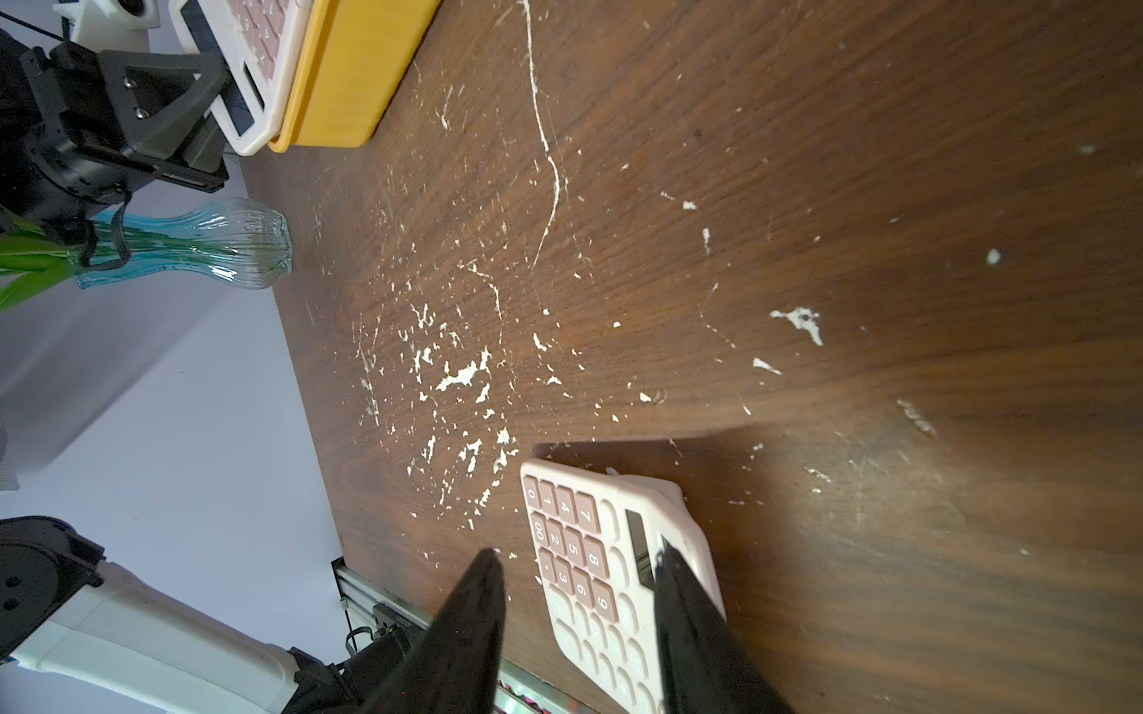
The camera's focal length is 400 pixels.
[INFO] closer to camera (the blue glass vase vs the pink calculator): pink calculator
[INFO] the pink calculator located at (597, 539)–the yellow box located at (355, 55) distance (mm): 289
